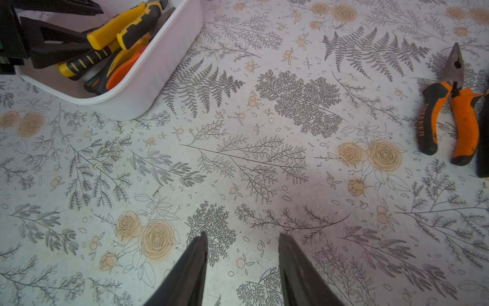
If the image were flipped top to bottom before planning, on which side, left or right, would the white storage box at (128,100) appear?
Left.
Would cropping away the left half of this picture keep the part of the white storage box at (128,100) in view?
No.
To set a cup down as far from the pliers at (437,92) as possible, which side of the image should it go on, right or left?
Left.
